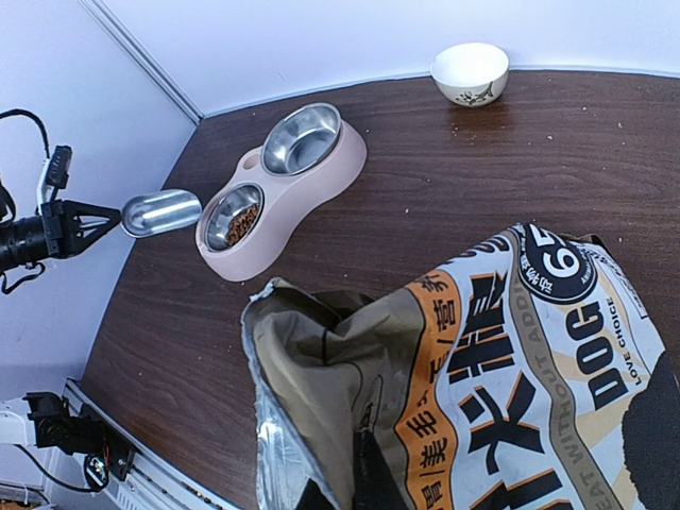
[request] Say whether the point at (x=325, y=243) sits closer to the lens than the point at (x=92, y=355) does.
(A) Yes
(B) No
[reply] (A)
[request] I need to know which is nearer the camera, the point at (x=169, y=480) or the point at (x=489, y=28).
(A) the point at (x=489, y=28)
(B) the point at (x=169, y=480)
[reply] (B)
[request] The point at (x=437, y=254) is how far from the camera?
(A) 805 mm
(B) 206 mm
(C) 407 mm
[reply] (C)
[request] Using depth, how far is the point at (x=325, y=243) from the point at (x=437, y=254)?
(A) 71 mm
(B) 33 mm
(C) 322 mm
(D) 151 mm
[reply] (D)
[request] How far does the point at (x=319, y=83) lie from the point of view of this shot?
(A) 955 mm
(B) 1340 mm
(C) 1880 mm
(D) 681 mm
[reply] (D)
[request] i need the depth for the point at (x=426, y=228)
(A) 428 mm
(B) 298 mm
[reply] (A)
